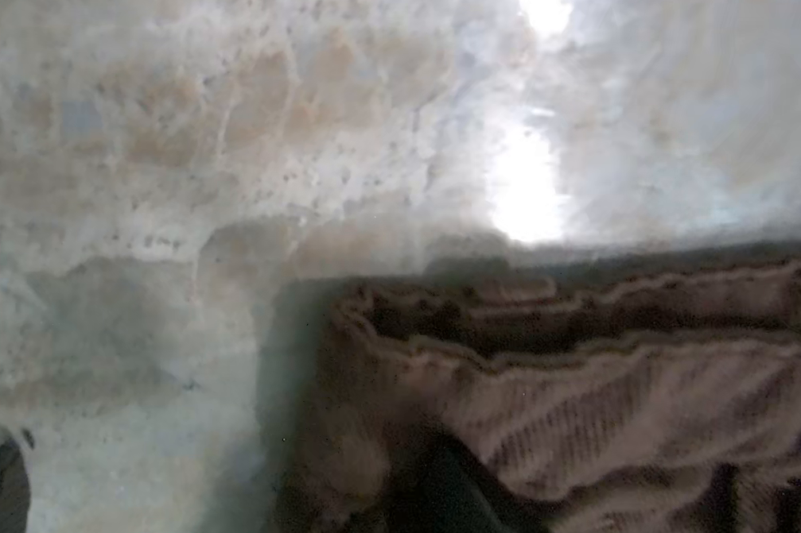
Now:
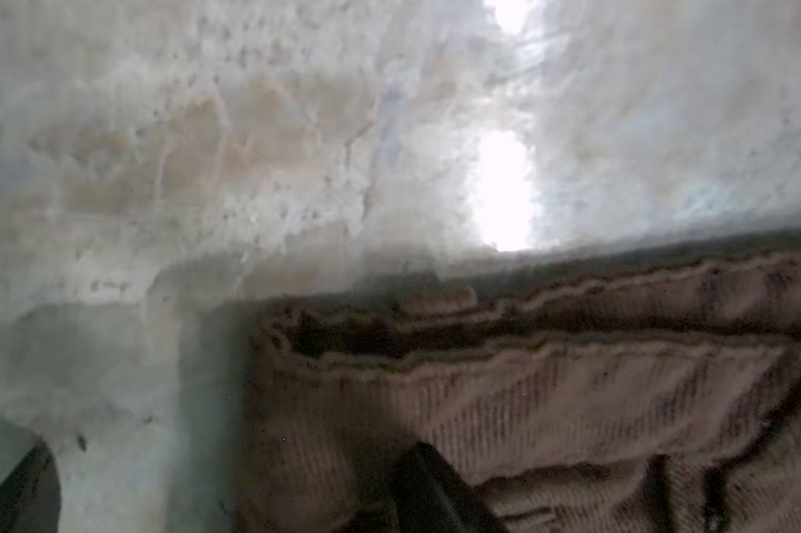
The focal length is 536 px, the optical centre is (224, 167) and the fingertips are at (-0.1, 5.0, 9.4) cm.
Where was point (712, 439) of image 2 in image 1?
[788, 450]
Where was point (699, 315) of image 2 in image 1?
[781, 318]
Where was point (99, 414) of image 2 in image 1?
[142, 376]
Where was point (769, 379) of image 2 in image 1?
out of view
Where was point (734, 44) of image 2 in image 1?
out of view
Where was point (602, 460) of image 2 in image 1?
[670, 463]
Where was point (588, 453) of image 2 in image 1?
[657, 452]
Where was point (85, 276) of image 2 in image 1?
[140, 230]
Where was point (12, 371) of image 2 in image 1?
[59, 324]
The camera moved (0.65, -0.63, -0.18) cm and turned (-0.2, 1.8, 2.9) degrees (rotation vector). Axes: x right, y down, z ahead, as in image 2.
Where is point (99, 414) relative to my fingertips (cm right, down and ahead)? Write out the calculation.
Same point in image 1: (142, 376)
Lens distortion: small
Corrected for the turn = (142, 376) rotated by (0.2, -1.8, -2.9) degrees = (136, 379)
Parallax in x = 136 - 99 = 37 px
Pixels from centre = 136 - 224 = -88 px
Depth = (focal length * move right - pixels from centre * move ahead) / parallax = (536 * 0.65 - (-88) * (-0.18)) / 37 = (348.4 - 15.84) / 37 = 332.56 / 37 = 9.0 cm
Right of the camera ≈ -2.1 cm
Down from the camera ≈ 3.9 cm
From the fingertips = (right, down, depth) - fingertips = (-2.1, 3.9, 9.0) - (-0.1, 5.0, 9.4) = (-2.0, -1.1, -0.4) cm
Between the fingers? maybe
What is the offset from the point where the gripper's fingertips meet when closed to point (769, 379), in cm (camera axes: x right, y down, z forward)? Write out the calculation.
Same point in image 1: out of view, so can't triangulate
Estimated depth ≈ 10.2 cm
Right of the camera ≈ 10.4 cm
Down from the camera ≈ 3.8 cm
From the fingertips = (right, down, depth) - fingertips = (10.4, 3.8, 10.2) - (-0.1, 5.0, 9.4) = (10.5, -1.2, 0.8) cm
Between the fingers? no
